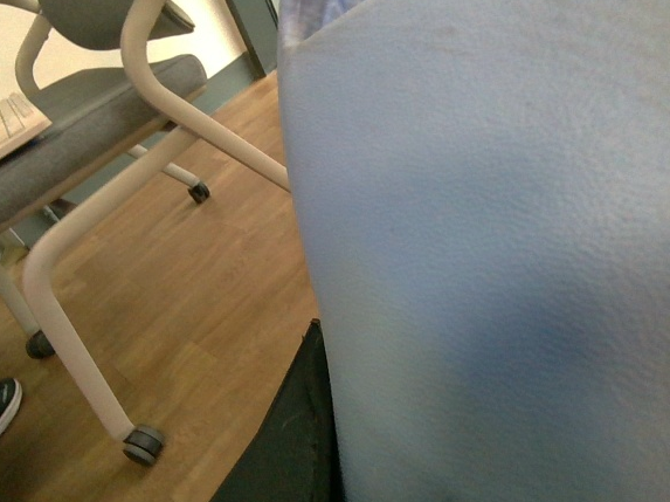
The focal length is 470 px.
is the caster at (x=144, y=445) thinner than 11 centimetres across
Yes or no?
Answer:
Yes.
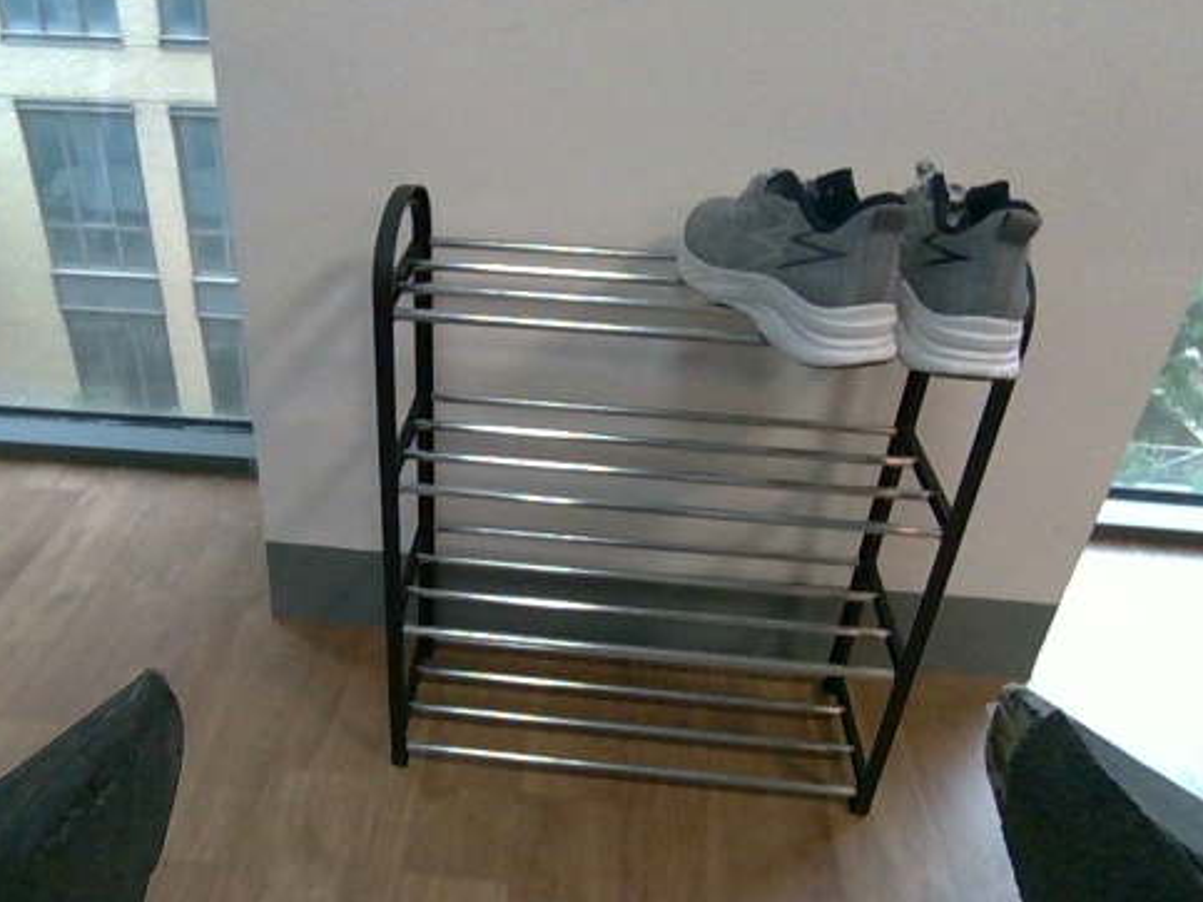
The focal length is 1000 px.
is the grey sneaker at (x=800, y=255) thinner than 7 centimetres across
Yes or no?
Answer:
No.
